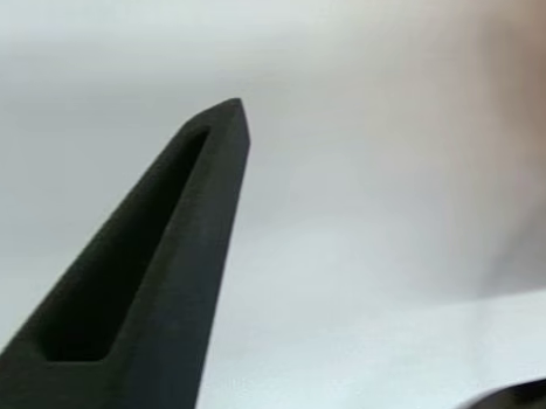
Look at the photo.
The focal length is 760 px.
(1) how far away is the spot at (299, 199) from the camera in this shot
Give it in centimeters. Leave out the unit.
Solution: 29.6
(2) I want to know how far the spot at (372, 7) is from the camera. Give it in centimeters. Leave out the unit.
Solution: 26.5
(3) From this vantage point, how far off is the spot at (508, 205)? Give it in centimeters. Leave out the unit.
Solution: 31.0
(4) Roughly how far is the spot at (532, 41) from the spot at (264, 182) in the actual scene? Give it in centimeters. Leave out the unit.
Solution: 11.7
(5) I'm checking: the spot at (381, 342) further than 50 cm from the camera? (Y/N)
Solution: N
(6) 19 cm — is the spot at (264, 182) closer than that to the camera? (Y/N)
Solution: N
